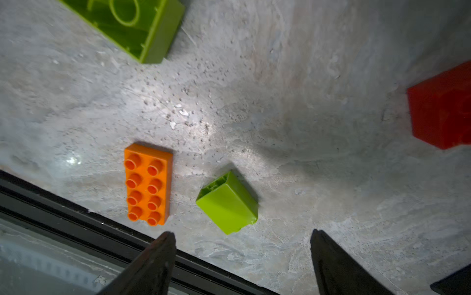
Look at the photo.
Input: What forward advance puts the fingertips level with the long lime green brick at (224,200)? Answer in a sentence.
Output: The approach-axis offset between the TCP and the long lime green brick at (224,200) is 0.028 metres.
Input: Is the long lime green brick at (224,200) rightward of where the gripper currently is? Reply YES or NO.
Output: NO
